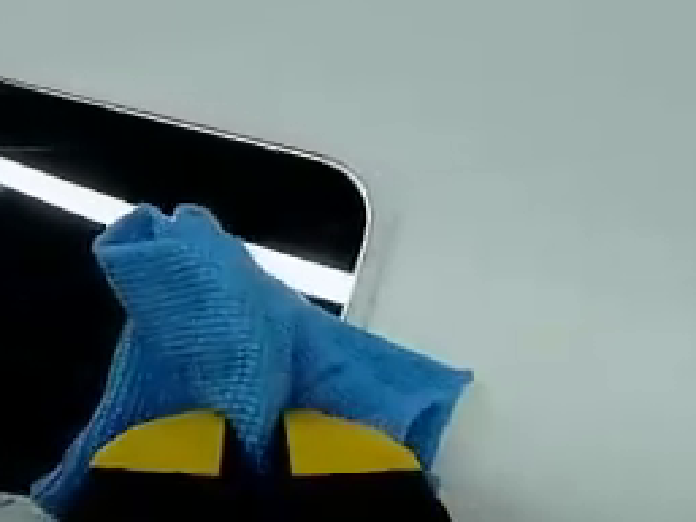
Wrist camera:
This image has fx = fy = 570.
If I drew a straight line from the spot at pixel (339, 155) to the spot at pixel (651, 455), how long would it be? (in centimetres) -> 12.2 cm
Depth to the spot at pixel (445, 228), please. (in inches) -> 5.9 in
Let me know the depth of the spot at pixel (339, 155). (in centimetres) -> 15.4 cm
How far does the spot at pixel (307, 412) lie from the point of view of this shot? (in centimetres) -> 10.5 cm
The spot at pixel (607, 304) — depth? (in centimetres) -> 14.3 cm
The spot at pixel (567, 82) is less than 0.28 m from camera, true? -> Yep
